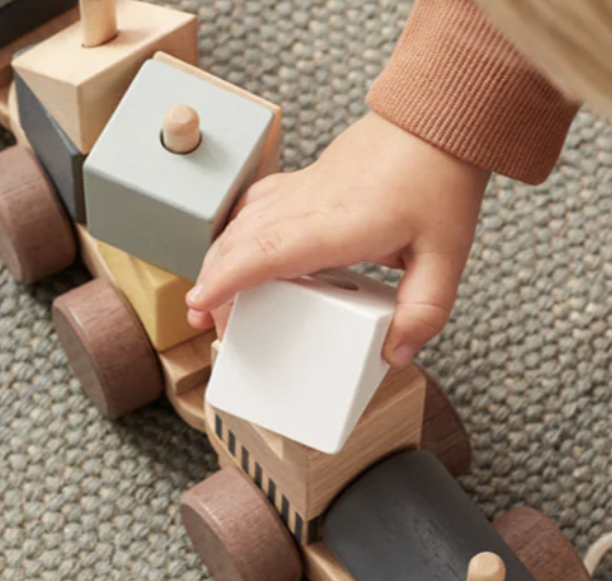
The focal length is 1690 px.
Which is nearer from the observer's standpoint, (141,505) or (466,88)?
(466,88)

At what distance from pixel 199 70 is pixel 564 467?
0.26 m

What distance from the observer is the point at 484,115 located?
68cm

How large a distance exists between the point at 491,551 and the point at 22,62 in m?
0.30

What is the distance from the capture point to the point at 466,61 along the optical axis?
674mm

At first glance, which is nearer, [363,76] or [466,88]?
[466,88]

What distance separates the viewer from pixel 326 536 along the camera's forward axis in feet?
2.40

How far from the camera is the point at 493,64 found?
0.67 m

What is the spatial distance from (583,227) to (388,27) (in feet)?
0.49

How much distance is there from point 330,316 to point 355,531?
0.11 metres

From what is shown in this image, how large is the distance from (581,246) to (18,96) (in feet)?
0.96

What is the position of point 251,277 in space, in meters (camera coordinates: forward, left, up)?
(0.66, 0.02, 0.01)

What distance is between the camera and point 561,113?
2.28 feet

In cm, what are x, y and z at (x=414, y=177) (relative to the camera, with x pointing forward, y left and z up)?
(69, -4, 5)

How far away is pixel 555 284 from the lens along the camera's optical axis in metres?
0.85

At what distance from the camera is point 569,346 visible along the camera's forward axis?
839 mm

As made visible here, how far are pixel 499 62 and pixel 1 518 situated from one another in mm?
320

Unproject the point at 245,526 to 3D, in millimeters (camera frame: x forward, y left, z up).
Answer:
(737, 26, -101)

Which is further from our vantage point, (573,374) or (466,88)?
(573,374)

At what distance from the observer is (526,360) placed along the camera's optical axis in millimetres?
835

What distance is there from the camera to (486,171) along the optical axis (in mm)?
701
